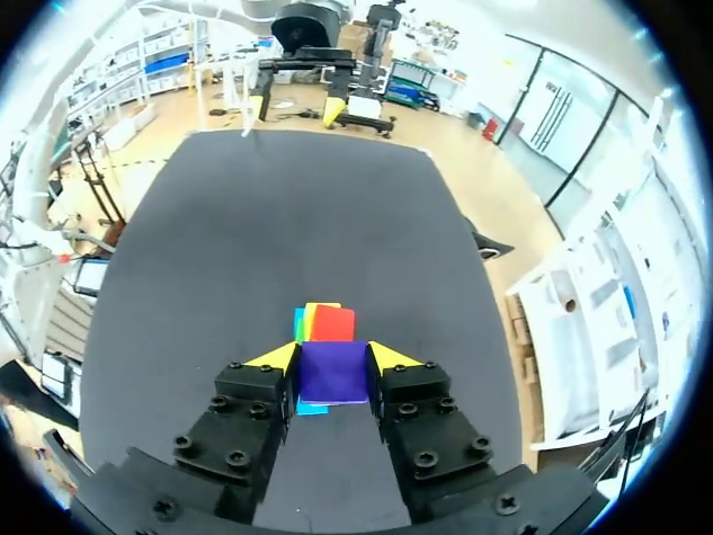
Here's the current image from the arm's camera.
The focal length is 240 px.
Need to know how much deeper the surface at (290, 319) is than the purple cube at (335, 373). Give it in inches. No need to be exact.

7 inches

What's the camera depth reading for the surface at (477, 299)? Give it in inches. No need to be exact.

14 inches

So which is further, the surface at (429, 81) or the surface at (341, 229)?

the surface at (429, 81)

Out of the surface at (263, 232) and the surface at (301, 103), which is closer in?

the surface at (263, 232)

